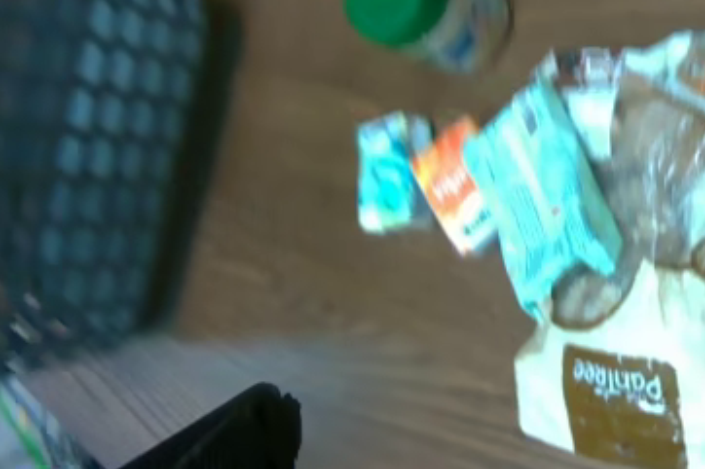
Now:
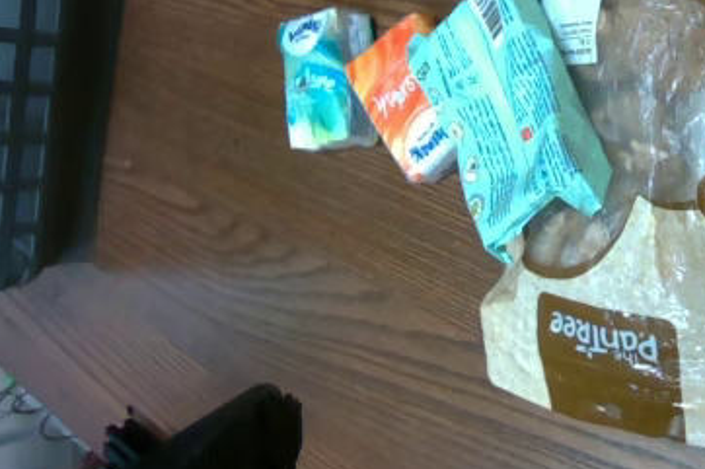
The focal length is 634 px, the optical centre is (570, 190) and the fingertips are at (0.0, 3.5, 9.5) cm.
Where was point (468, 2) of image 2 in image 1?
[511, 111]
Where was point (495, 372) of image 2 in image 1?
[525, 420]
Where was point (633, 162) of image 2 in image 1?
[640, 234]
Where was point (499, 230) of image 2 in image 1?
[532, 289]
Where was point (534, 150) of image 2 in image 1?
[561, 223]
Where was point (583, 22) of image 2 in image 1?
[600, 125]
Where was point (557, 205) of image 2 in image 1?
[580, 269]
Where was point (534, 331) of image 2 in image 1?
[560, 379]
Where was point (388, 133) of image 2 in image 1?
[443, 214]
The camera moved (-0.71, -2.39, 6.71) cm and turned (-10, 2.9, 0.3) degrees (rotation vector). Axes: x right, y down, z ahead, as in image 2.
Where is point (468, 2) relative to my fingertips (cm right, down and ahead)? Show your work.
In image 1: (511, 111)
Lens distortion: small
Without the rotation = (511, 111) rotated by (10, -2.9, -0.3) degrees = (475, -6)
Shift in y = -6 − 2 = -8 px, too small to triangulate
Estimated depth ≈ 28.1 cm
Right of the camera = (x − centre x) × depth ÷ focal length = (468 − 570) × 28.1 ÷ 634 = -4.5 cm
Down from the camera = (y − centre y) × depth ÷ focal length = (2 − 190) × 28.1 ÷ 634 = -8.3 cm
From the fingertips = (right, down, depth) − fingertips = (-4.5, -8.3, 28.1) − (0.0, 3.5, 9.5) = (-4.5, -11.8, 18.6) cm
Between the fingers? no
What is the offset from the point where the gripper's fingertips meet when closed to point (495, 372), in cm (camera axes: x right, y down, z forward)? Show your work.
In image 1: (525, 420)
Lens distortion: small
Without the rotation = (525, 420) rotated by (10, -2.9, -0.3) degrees = (496, 302)
Shift in y = 302 − 372 = -70 px
Pixels from centre = 302 − 190 = 112 px
Depth = (focal length × move down − pixels from centre × move ahead) ÷ shift = (634 × (-2.39) − 112 × 6.71) ÷ (-70) = (-1515.26 − 751.52) ÷ (-70) = -2266.78 ÷ (-70) = 32.4 cm
Right of the camera = (x − centre x) × depth ÷ focal length = (495 − 570) × 32.4 ÷ 634 = -3.8 cm
Down from the camera = (y − centre y) × depth ÷ focal length = (372 − 190) × 32.4 ÷ 634 = 9.3 cm
From the fingertips = (right, down, depth) − fingertips = (-3.8, 9.3, 32.4) − (0.0, 3.5, 9.5) = (-3.8, 5.8, 22.9) cm
Between the fingers? no
